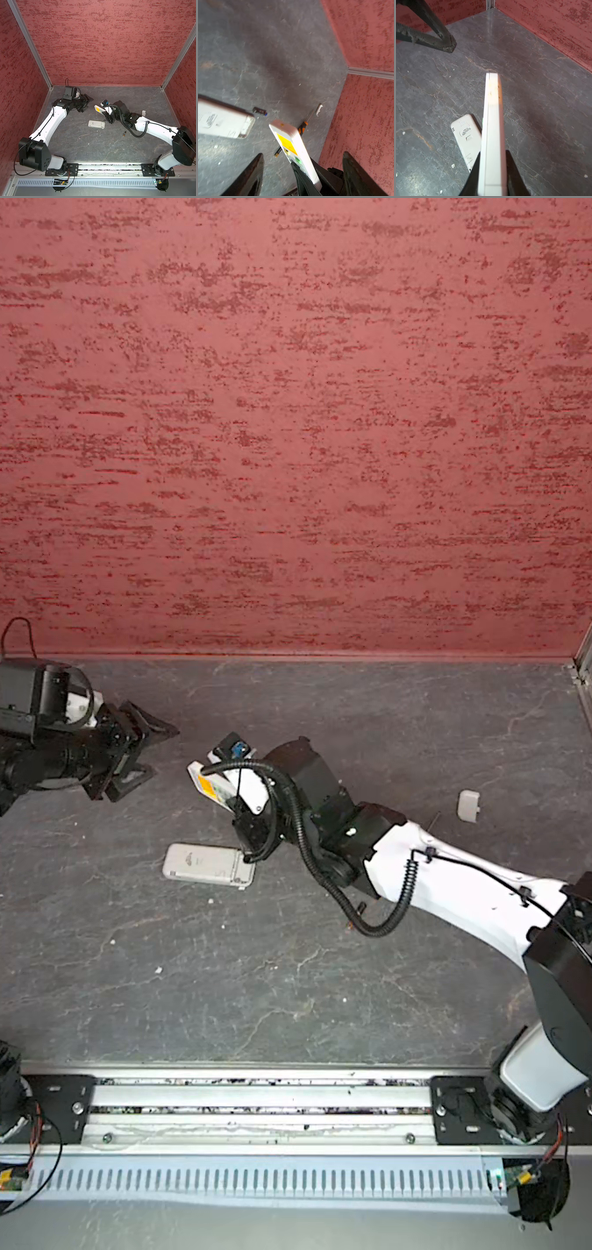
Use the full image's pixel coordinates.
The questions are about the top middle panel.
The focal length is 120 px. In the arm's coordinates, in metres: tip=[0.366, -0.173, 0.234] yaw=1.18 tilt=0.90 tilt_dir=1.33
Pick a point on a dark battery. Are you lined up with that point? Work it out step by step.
Dark battery: pixel (259, 111)
Going straight down, the gripper lands at: (212, 95)
Gap right in the picture ~ 0.090 m
Gap up in the picture ~ -0.070 m
Picture right, in the arm's axes = (cos(yaw), sin(yaw)) = (cos(1.18), sin(1.18)) = (0.381, 0.925)
Picture up, in the arm's axes = (-sin(yaw), cos(yaw)) = (-0.925, 0.381)
Move = gap right * picture right + gap up * picture up = 0.090 * (0.381, 0.925) + (-0.070) * (-0.925, 0.381) = (0.099, 0.057) m
Target = tip + move = (0.366, -0.173) + (0.099, 0.057) = (0.465, -0.116) m
Length of the move = sqrt(0.099**2 + 0.057**2) = 0.114 m
Lined up (within 0.02 m)? 0.114 >= 0.02, so no
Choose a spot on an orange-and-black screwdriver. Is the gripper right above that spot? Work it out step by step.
Orange-and-black screwdriver: pixel (303, 127)
Going straight down, the gripper lands at: (212, 95)
Gap right in the picture ~ 0.262 m
Gap up in the picture ~ -0.209 m
Picture right, in the arm's axes = (cos(yaw), sin(yaw)) = (cos(1.18), sin(1.18)) = (0.381, 0.925)
Picture up, in the arm's axes = (-sin(yaw), cos(yaw)) = (-0.925, 0.381)
Move = gap right * picture right + gap up * picture up = 0.262 * (0.381, 0.925) + (-0.209) * (-0.925, 0.381) = (0.293, 0.163) m
Target = tip + move = (0.366, -0.173) + (0.293, 0.163) = (0.659, -0.010) m
Length of the move = sqrt(0.293**2 + 0.163**2) = 0.335 m
Lined up (within 0.02 m)? 0.335 >= 0.02, so no
